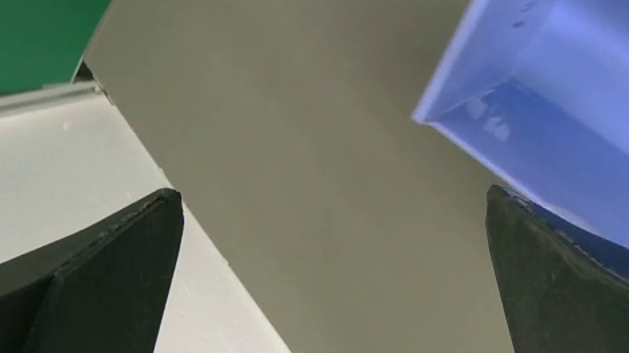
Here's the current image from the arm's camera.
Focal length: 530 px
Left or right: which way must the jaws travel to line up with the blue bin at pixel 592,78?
Right
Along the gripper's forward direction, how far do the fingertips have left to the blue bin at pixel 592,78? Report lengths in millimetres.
73 mm
